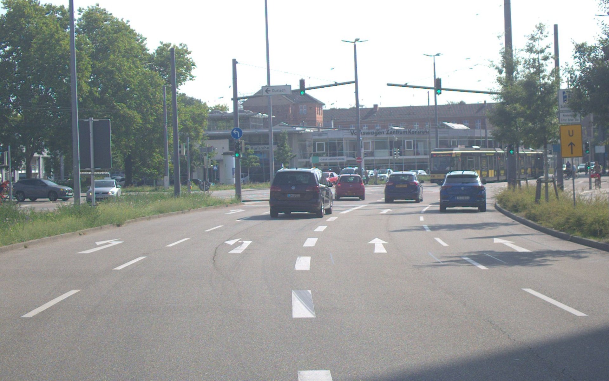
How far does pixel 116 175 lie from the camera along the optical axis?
3559 cm

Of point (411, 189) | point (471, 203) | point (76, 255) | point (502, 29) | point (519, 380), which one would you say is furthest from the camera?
point (411, 189)

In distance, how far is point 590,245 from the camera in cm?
2338

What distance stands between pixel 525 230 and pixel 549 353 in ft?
65.7

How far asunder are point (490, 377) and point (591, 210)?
1862 cm

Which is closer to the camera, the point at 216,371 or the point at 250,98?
the point at 216,371

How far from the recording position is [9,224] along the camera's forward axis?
24.1 metres

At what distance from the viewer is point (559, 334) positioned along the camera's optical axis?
34.3 ft

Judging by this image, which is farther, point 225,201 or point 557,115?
point 225,201

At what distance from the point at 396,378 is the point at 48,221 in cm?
2084

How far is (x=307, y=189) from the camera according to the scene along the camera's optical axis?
37159 mm

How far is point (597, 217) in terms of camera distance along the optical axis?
82.6ft

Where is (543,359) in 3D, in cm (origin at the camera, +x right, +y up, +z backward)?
(202, -144, -910)

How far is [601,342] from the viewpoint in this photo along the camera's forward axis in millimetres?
10096

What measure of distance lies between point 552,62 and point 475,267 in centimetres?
1903

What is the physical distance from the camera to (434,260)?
1963cm

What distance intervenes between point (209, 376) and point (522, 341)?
3.26 metres

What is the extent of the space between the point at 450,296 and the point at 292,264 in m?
5.51

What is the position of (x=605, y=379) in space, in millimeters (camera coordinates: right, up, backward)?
(2280, -1443, -8178)

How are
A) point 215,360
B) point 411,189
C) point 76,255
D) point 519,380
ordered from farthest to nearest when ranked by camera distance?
point 411,189 → point 76,255 → point 215,360 → point 519,380

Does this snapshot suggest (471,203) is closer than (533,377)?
No

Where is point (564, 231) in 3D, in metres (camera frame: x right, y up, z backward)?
(6.54, -1.10, -27.14)

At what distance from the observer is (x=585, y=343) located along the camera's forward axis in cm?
999
